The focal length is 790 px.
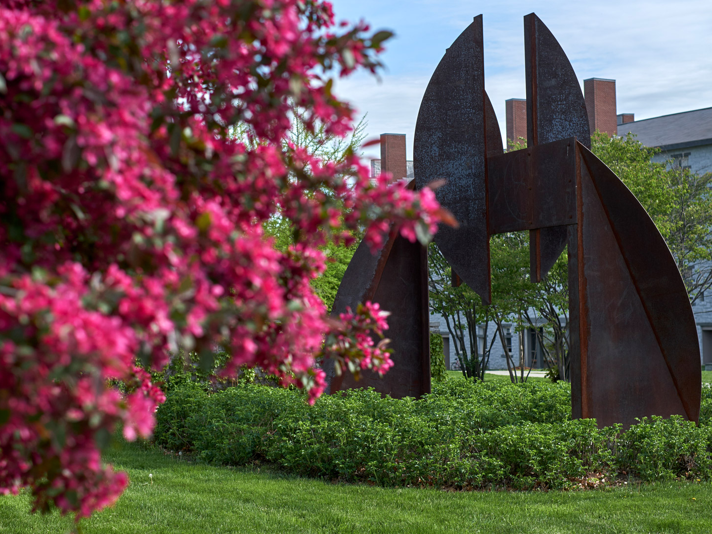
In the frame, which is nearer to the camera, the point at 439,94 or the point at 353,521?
the point at 353,521

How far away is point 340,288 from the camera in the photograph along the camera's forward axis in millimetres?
10317

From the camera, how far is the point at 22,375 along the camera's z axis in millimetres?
1552

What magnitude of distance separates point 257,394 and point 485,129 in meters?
4.46

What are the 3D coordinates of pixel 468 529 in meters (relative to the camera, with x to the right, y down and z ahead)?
(0.85, 1.98, 6.05)

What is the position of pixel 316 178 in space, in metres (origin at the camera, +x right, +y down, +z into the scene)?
(-0.12, -0.28, 2.48)

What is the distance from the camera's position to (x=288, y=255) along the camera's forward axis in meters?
2.65

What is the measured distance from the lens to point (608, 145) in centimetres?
2281

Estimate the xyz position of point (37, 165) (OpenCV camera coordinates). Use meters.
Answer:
(-0.78, -0.25, 1.90)

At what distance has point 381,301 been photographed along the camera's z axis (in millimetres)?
10136

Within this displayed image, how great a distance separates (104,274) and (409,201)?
35.5 inches

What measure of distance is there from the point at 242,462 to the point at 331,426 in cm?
131

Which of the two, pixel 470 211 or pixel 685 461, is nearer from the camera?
pixel 685 461

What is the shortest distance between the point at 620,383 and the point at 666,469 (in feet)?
3.36

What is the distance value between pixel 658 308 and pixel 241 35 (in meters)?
7.70

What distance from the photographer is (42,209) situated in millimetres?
1961

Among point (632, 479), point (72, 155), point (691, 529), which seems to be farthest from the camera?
point (632, 479)

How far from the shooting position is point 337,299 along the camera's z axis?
33.5 ft

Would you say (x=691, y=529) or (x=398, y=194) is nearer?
(x=398, y=194)

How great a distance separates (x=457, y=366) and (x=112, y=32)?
124 ft

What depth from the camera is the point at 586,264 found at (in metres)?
8.46

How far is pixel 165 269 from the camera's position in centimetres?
177

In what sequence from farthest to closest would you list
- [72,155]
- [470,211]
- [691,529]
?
1. [470,211]
2. [691,529]
3. [72,155]
